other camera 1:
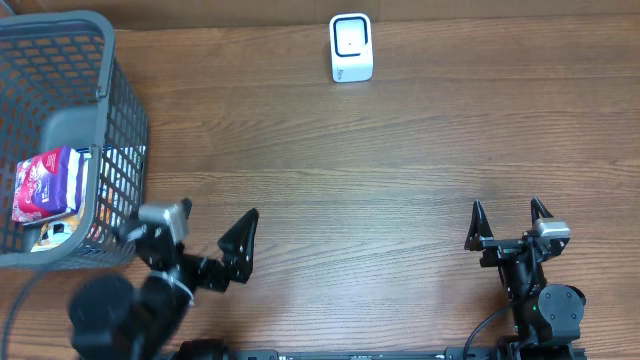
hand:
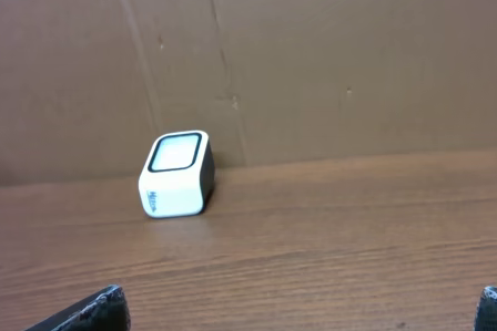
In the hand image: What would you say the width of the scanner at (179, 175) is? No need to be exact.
10 centimeters
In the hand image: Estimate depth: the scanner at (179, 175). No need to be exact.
50 centimeters
